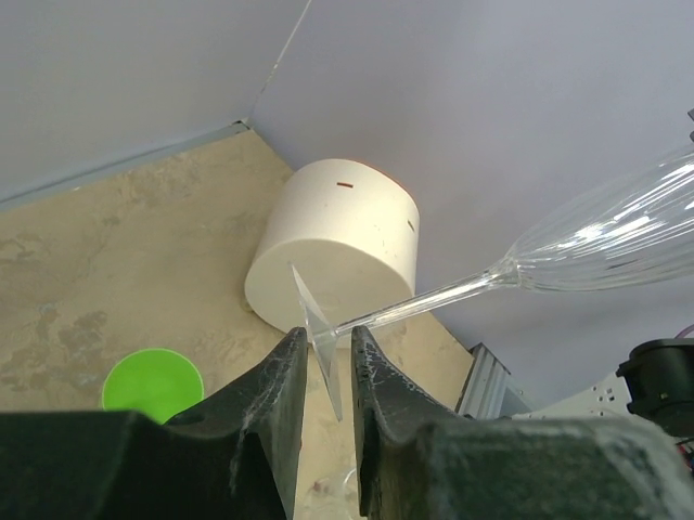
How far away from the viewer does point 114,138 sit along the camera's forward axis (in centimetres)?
64.1

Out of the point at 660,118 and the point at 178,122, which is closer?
the point at 660,118

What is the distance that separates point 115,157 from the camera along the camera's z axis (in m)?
0.671

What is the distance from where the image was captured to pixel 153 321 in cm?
57.1

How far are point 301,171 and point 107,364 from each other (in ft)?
1.187

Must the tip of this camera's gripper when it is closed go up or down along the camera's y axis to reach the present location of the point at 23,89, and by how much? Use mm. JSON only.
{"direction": "up", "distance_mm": 218}

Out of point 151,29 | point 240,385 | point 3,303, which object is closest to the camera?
point 240,385

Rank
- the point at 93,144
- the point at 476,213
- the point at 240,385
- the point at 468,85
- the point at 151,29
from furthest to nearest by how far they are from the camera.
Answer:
the point at 476,213
the point at 468,85
the point at 93,144
the point at 151,29
the point at 240,385

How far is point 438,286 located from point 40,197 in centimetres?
72.9

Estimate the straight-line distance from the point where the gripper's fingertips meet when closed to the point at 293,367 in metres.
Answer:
0.044

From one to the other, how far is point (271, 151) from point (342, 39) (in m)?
0.270

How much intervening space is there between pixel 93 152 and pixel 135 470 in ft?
2.374

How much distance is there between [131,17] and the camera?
503mm

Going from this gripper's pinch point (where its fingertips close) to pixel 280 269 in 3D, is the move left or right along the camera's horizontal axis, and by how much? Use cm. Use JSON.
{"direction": "left", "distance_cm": 8.6}

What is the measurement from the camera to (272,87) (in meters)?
0.893

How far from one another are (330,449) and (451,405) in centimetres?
29.6

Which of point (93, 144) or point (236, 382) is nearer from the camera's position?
point (236, 382)

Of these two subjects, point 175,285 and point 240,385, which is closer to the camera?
point 240,385

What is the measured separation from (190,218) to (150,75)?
8.66 inches

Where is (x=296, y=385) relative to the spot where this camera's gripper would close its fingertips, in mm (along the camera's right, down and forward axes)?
(-6, 6, -41)

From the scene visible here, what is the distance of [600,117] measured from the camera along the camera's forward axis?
0.657 m

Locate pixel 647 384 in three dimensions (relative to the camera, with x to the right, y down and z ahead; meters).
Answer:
(0.338, 0.138, 0.477)

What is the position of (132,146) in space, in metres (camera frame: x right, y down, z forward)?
(-0.362, -0.193, 0.689)

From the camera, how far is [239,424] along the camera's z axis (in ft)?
0.221

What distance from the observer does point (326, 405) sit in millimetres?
655

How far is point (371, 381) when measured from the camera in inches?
3.66

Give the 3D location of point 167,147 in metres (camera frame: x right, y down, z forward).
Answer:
(-0.332, -0.208, 0.753)
